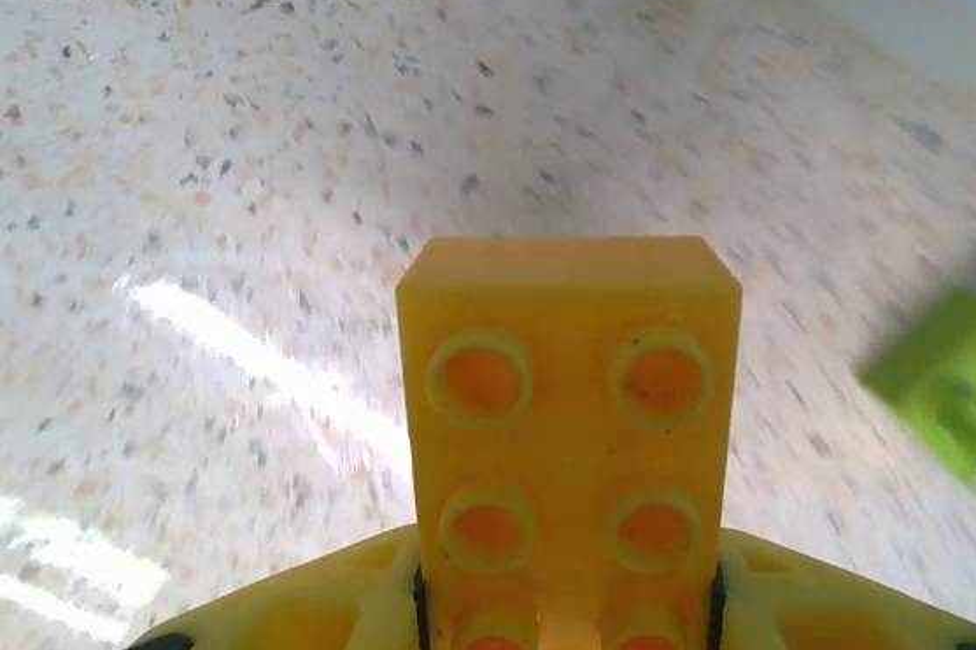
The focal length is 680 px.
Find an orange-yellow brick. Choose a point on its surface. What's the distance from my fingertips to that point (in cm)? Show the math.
Where the fingertips would meet: pixel (569, 566), depth ≈ 9.3 cm
Orange-yellow brick: pixel (570, 361), depth ≈ 6.6 cm
Forward = object depth − fingertip depth = 6.6 − 9.3 = -2.7 cm
Right of the fingertips ≈ 0.0 cm
Down from the fingertips ≈ -3.0 cm
Distance = √(forward² + right² + down²) = √((-2.7)² + 0.0² + (-3.0)²) = 4.0 cm
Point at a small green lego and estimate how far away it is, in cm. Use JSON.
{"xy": [975, 386], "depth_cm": 14.2}
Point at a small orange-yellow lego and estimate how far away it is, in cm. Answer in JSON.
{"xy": [566, 593], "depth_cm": 7.4}
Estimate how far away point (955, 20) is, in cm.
13.4
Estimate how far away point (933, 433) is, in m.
0.144
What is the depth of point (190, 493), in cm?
14.9
